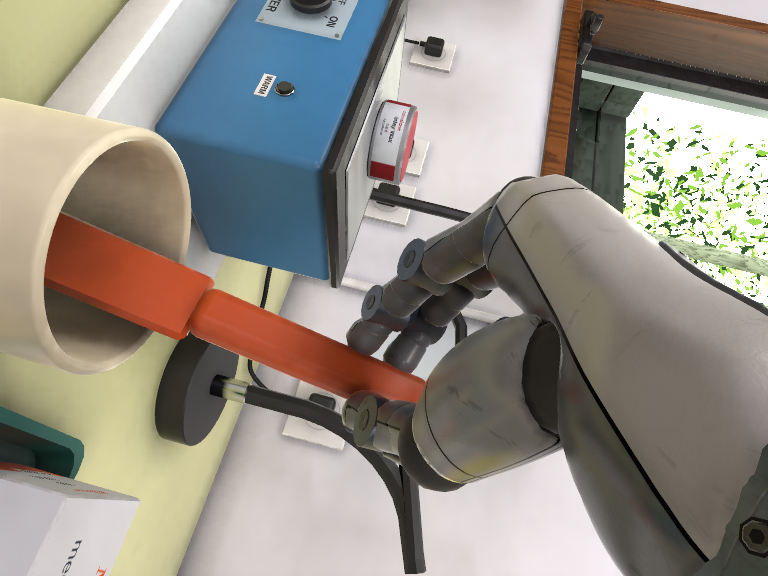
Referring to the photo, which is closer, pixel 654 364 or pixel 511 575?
pixel 654 364

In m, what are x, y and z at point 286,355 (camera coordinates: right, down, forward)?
(-0.035, 0.024, 0.183)

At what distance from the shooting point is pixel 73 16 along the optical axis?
9.41 inches

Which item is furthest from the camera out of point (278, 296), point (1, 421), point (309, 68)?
point (278, 296)

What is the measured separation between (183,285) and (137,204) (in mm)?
41

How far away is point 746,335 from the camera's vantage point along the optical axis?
0.239ft

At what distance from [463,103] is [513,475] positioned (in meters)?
0.685

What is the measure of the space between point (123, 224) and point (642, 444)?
19.5 centimetres

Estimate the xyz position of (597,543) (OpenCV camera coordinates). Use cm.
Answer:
(26.9, 32.1, 63.7)

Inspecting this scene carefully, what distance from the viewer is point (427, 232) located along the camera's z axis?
84.0 cm

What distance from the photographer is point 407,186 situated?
0.871 m

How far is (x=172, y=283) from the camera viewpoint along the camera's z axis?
183 mm

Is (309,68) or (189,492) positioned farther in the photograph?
(189,492)

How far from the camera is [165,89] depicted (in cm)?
28.2

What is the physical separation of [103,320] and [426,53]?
0.985 meters

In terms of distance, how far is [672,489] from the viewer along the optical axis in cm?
6.6

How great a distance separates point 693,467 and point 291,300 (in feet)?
2.376

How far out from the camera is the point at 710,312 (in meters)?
0.078

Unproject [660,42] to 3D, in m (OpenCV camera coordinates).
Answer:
(0.657, -0.583, 1.203)

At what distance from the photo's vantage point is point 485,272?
6.89 inches

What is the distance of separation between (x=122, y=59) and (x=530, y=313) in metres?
0.242

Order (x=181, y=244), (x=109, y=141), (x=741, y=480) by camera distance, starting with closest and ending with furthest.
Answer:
1. (x=741, y=480)
2. (x=109, y=141)
3. (x=181, y=244)

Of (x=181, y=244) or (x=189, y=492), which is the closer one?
(x=181, y=244)
